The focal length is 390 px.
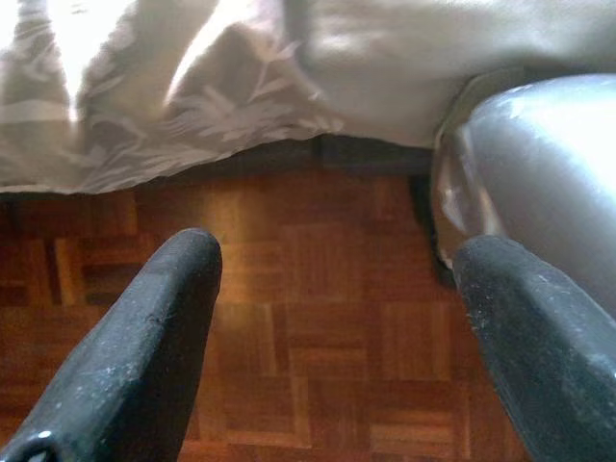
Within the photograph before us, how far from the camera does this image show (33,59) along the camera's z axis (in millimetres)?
206

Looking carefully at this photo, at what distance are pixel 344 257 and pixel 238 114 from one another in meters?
0.425

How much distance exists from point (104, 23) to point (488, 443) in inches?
28.51

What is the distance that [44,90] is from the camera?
0.216 metres

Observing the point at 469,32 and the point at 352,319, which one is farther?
the point at 352,319

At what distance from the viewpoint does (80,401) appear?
5.3 centimetres

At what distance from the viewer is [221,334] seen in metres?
0.688

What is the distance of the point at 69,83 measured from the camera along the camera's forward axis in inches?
8.29

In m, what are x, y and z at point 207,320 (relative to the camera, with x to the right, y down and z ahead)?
(-0.023, 0.020, 0.090)

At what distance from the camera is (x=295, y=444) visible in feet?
2.240

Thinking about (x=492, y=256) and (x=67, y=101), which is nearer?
(x=492, y=256)

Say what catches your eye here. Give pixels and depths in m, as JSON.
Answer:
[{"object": "wooden parquet floor", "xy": [308, 318], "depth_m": 0.652}]

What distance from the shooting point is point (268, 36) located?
179mm

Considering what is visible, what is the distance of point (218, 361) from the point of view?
696mm

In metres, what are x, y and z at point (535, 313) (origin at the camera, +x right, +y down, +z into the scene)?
(0.040, 0.014, 0.068)

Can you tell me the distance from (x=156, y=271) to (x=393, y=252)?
56.0cm

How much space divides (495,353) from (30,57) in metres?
0.252

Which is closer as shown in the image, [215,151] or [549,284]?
[549,284]
